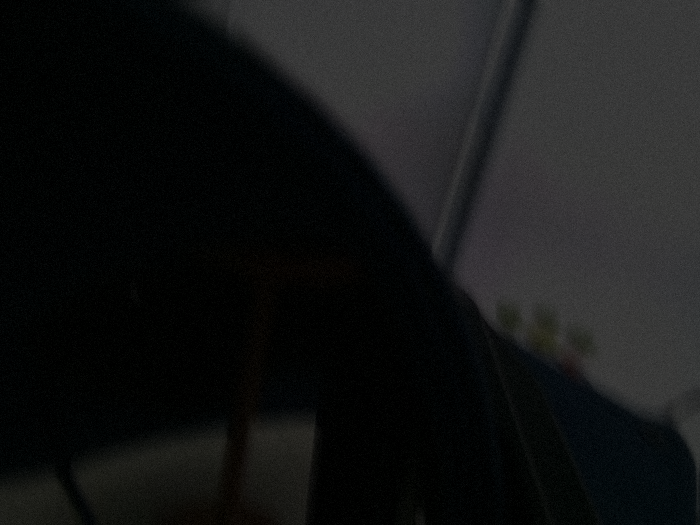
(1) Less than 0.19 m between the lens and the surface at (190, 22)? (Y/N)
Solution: Y
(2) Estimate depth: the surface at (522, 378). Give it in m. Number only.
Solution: 0.071
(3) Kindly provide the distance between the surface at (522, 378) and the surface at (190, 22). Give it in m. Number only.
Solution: 0.094
